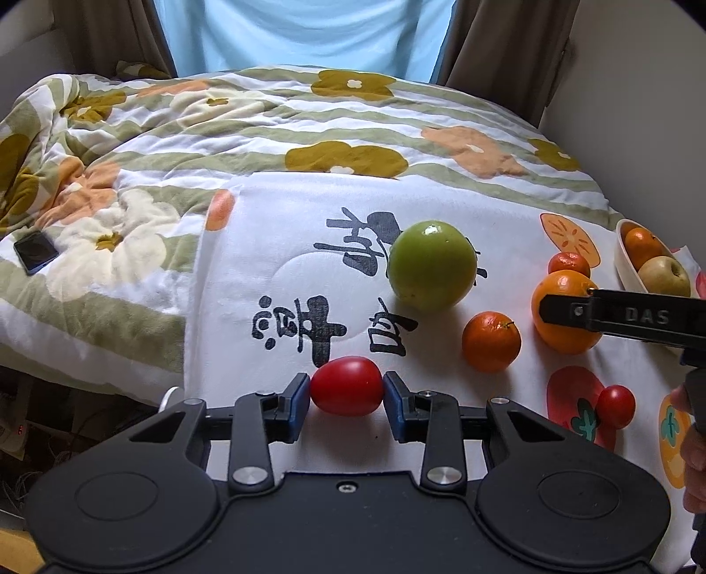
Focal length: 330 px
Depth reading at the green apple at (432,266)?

17.9 centimetres.

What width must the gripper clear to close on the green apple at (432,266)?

5.3 centimetres.

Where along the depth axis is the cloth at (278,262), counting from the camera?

21.7 centimetres.

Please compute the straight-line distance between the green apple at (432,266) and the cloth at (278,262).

10.2 centimetres.

